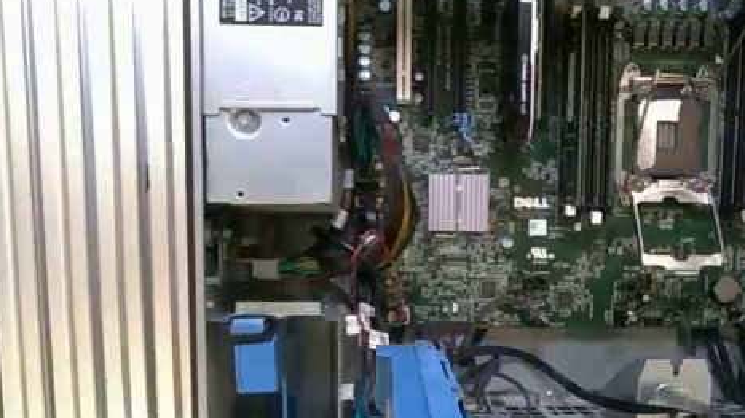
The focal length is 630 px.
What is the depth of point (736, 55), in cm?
46.0
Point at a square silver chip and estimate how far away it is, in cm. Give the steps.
Pixel: (457, 195)
Edge pixels: (428, 201), (488, 201)
Apparent size = 488 - 428 = 60 px
Actual size ≈ 4.5 cm
Depth = focal length * actual size / apparent size = 630 * 4.5 / 60 = 47.2 cm
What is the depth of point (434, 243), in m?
0.47
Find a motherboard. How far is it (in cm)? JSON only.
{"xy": [579, 80], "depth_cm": 45.3}
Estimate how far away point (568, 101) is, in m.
0.45
